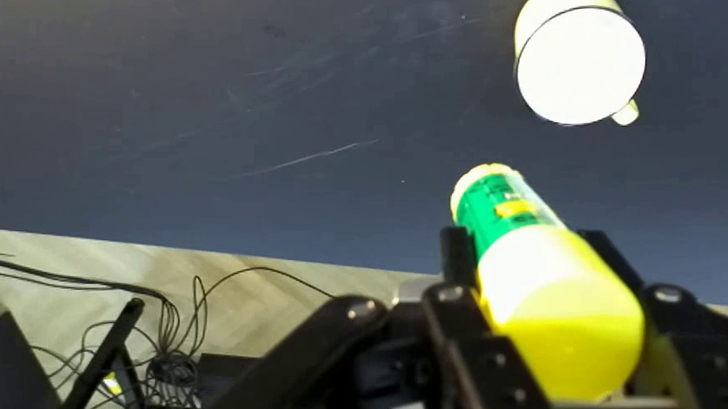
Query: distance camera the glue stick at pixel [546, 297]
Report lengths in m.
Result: 0.120 m.
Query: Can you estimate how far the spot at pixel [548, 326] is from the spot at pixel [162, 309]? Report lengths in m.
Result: 2.038 m.
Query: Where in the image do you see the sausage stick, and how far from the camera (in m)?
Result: This photo doesn't show any sausage stick.
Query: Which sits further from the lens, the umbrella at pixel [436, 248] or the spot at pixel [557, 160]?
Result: No umbrella in view, so I can't say.
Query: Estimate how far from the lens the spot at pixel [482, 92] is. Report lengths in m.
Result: 0.562 m.
